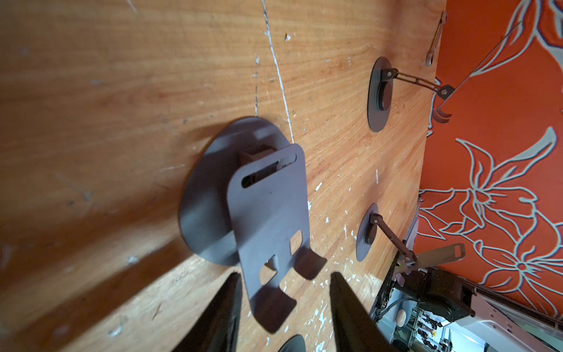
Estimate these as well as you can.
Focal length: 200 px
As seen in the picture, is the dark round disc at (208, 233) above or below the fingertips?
above

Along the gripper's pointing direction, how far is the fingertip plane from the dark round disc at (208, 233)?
approx. 0.016 meters

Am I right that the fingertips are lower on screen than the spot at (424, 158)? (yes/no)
yes

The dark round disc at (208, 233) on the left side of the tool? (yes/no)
yes

